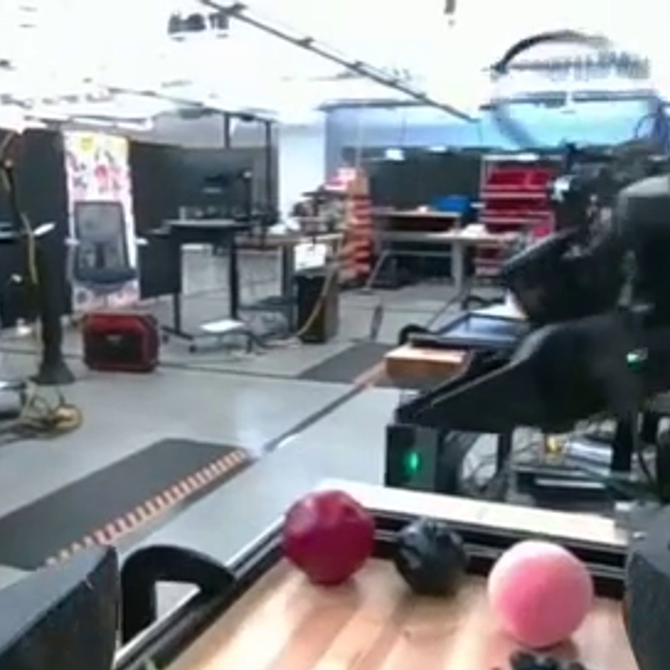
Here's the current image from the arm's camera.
In this photo, which edge of the red apple near [326, 543] faces toward the fruit near [429, 550]: left or right?

right

From the camera's angle, does the fruit near [429, 550] head right if it's pushed away from the red apple near [326, 543]?

yes

